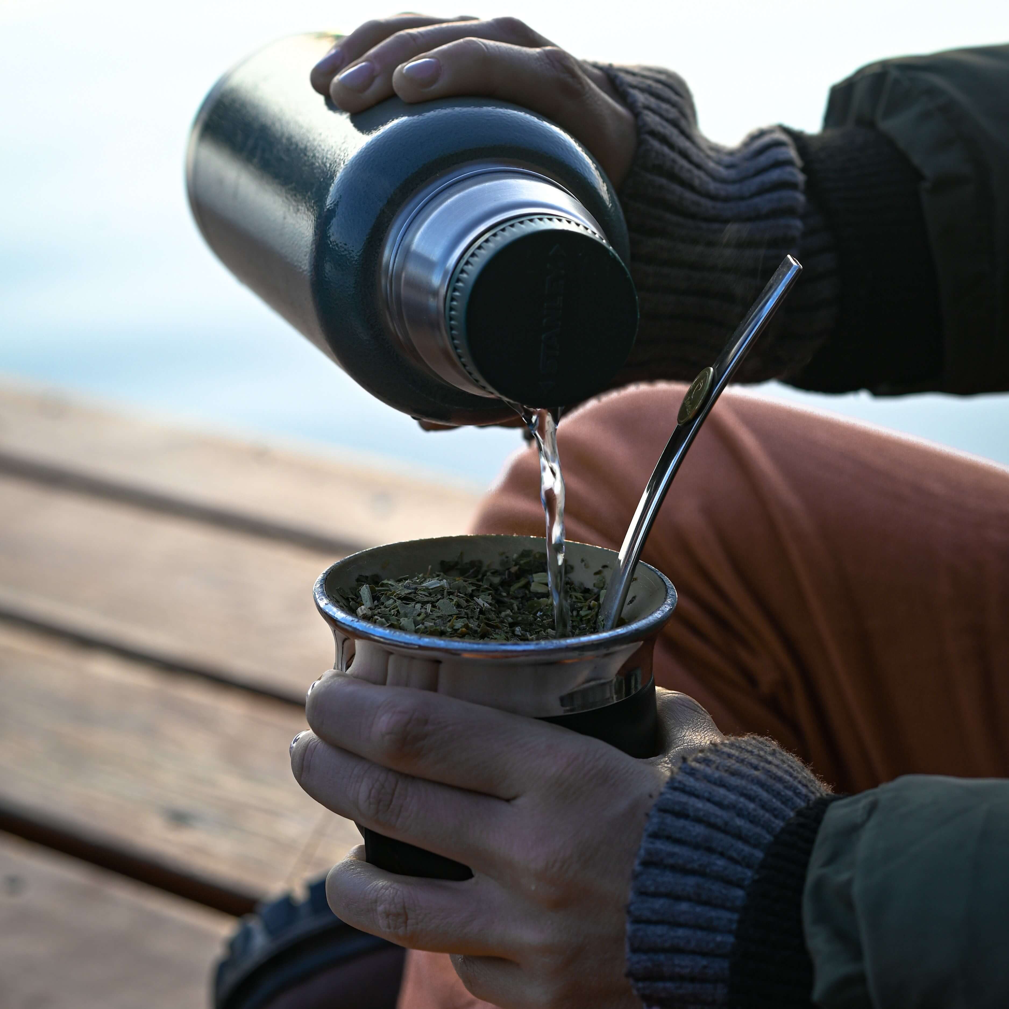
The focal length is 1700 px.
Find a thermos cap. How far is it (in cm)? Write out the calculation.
Position in the image: (511, 288)
Endpoints: (406, 212), (618, 367)
Size in pixels = √((618 - 406)² + (367 - 212)²) = 263 px
Actual size ≈ 7.2 cm
Distance = focal length × actual size / size in pixels = 1700 × 7.2 / 263 = 46.5 cm
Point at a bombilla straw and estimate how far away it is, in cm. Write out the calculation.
Position in the image: (687, 434)
Endpoints: (599, 628), (787, 258)
Size in pixels = √((787 - 599)² + (628 - 258)²) = 415 px
Actual size ≈ 11.5 cm
Distance = focal length × actual size / size in pixels = 1700 × 11.5 / 415 = 47.1 cm
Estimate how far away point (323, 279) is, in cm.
52.9
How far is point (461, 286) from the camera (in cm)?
45.6
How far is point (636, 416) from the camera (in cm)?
63.1
